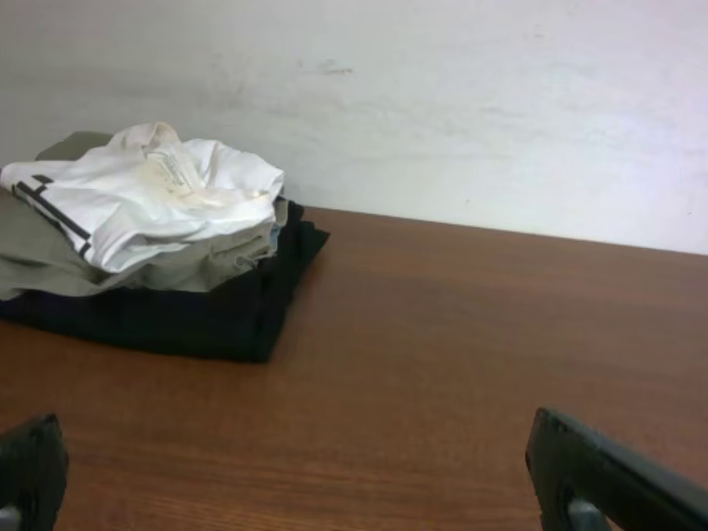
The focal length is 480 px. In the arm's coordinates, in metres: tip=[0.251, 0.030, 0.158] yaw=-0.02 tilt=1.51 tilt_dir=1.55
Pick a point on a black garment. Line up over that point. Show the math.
Black garment: pixel (221, 323)
Spot straight below the gripper: below the picture
Error right in the picture ≈ -0.045 m
Error up in the picture ≈ 0.221 m
Picture right, in the arm's axes = (cos(yaw), sin(yaw)) = (cos(-0.02), sin(-0.02)) = (1.000, -0.020)
Picture up, in the arm's axes = (-sin(yaw), cos(yaw)) = (0.020, 1.000)
Move = error right · picture right + error up · picture up = -0.045 · (1.000, -0.020) + 0.221 · (0.020, 1.000) = (-0.041, 0.222) m
Target = tip + move = (0.251, 0.030) + (-0.041, 0.222) = (0.210, 0.252) m
Length of the move = √((-0.041)² + 0.222²) = 0.226 m
Lined up before the move (within 0.02 m)? 0.226 ≥ 0.02, so no
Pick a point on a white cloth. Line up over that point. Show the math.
White cloth: pixel (154, 193)
Spot straight below the gripper: below the picture
Error right in the picture ≈ -0.125 m
Error up in the picture ≈ 0.344 m
Picture right, in the arm's axes = (cos(yaw), sin(yaw)) = (cos(-0.02), sin(-0.02)) = (1.000, -0.020)
Picture up, in the arm's axes = (-sin(yaw), cos(yaw)) = (0.020, 1.000)
Move = error right · picture right + error up · picture up = -0.125 · (1.000, -0.020) + 0.344 · (0.020, 1.000) = (-0.118, 0.346) m
Target = tip + move = (0.251, 0.030) + (-0.118, 0.346) = (0.133, 0.376) m
Length of the move = √((-0.118)² + 0.346²) = 0.366 m
Lined up before the move (within 0.02 m)? 0.366 ≥ 0.02, so no
